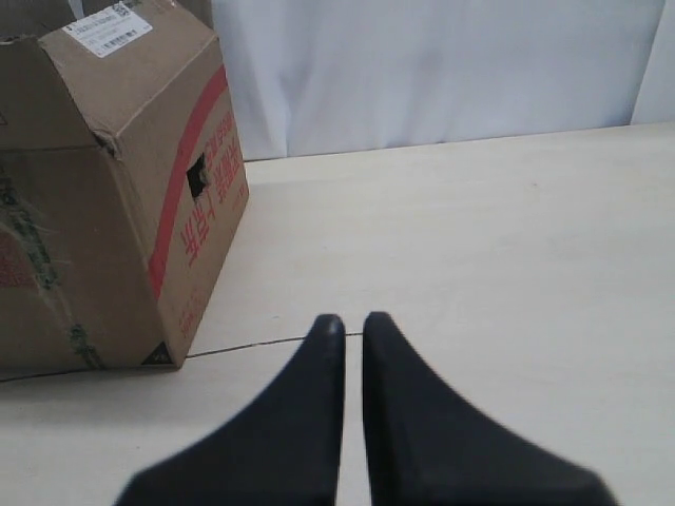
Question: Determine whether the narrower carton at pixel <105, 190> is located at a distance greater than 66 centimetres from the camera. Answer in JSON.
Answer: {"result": false}

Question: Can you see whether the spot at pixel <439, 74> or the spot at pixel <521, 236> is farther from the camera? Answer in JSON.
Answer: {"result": "spot at pixel <439, 74>"}

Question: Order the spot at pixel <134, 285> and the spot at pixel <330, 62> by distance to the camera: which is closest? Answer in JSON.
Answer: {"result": "spot at pixel <134, 285>"}

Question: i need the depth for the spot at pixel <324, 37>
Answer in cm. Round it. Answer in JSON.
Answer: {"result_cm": 59}

